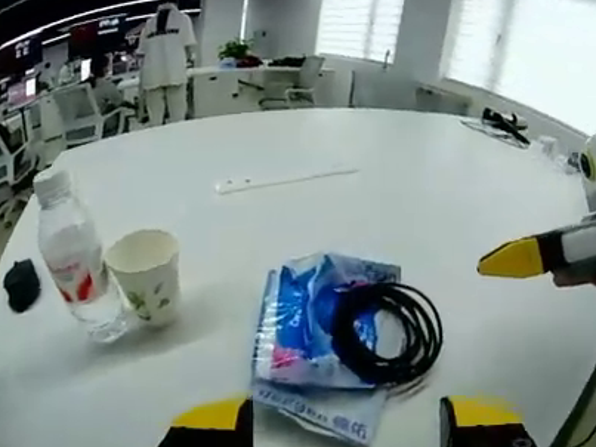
<question>Need the closer of the thin white strip @ <280, 181> and the blue plastic packet @ <306, 333> to the camera. Reply in plain English.</question>
<answer>Of the blue plastic packet @ <306, 333> and the thin white strip @ <280, 181>, the one nearer the lens is the blue plastic packet.</answer>
<question>Checking: how far is the surface at <411, 43> from my camera right now? No need to be exact. Reply in plain English.</question>
<answer>The photo places the surface at <411, 43> at a depth of 110 inches.</answer>
<question>distance from camera to the white table @ <453, 191>? No need to be exact. Reply in plain English.</question>
<answer>In camera coordinates, the white table @ <453, 191> has a depth of 24 inches.</answer>
<question>Verify: the surface at <101, 255> has smaller depth from the camera than the surface at <318, 242>.</question>
<answer>yep</answer>
<question>Could you estimate how much farther the surface at <232, 56> is from the camera than the paper cup @ <147, 276>? No need to be exact. Reply in plain English.</question>
<answer>The range offset of the surface at <232, 56> beyond the paper cup @ <147, 276> is 121 inches.</answer>
<question>Give the depth of the surface at <363, 314> relative to the camera. No need to be exact. Reply in plain English.</question>
<answer>Measured from the camera, the surface at <363, 314> is 12 inches away.</answer>
<question>Could you tell me how far apart the thin white strip @ <280, 181> and the paper cup @ <147, 276> really are? No need to be exact. Reply in plain English.</question>
<answer>The paper cup @ <147, 276> lies at a distance from the thin white strip @ <280, 181> of about 15 inches.</answer>
